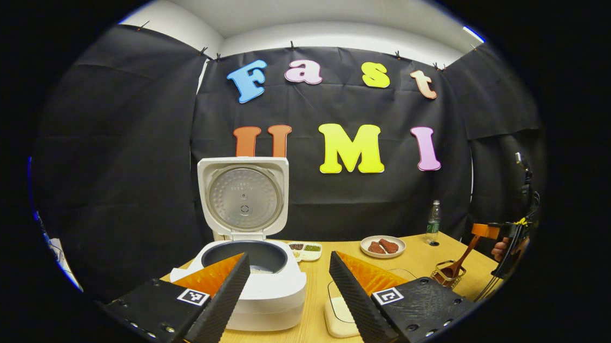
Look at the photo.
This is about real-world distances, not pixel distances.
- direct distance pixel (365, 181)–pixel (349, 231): 29.6 cm.
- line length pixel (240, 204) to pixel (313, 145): 52.1 cm.
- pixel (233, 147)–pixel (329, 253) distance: 70.9 cm.
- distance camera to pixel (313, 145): 81.5 cm.
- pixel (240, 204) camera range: 39.2 cm.
